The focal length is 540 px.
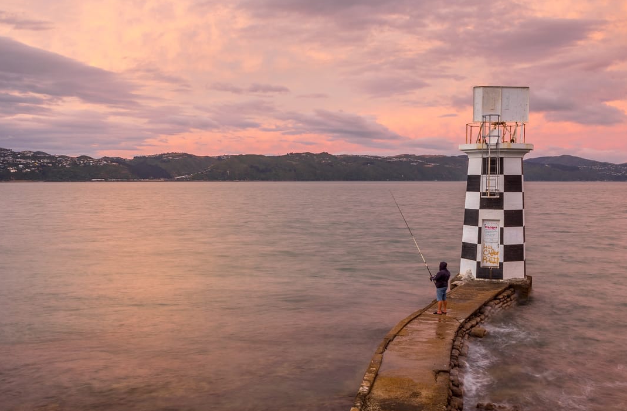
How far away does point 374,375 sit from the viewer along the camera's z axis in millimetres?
9303

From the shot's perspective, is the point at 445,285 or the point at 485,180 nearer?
the point at 445,285

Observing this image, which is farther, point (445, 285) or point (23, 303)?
point (23, 303)

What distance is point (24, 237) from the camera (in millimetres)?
42548

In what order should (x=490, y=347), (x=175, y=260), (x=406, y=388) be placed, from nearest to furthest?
1. (x=406, y=388)
2. (x=490, y=347)
3. (x=175, y=260)

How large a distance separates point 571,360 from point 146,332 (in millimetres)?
11704

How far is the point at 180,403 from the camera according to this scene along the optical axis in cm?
1058

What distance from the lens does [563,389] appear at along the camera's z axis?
11.1 meters

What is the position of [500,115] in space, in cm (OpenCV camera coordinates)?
(583, -279, 1717)

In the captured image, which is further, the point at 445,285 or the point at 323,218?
the point at 323,218

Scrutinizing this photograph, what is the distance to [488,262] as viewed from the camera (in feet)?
58.3

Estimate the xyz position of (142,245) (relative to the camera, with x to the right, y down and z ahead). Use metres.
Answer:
(-12.00, 2.89, 38.11)

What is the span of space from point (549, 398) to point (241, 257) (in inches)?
925

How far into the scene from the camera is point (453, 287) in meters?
17.3

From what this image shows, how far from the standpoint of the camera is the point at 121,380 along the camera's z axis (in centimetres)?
1192

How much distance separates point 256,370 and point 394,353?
363cm

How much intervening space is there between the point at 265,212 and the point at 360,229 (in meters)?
26.9

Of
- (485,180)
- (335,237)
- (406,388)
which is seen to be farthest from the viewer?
(335,237)

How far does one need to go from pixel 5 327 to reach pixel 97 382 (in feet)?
22.4

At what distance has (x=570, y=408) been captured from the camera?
1011 centimetres

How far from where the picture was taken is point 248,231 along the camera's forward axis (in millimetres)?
47501

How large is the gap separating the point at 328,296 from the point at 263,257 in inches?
458

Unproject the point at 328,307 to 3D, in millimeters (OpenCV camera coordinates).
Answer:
(525, 3677, 19265)
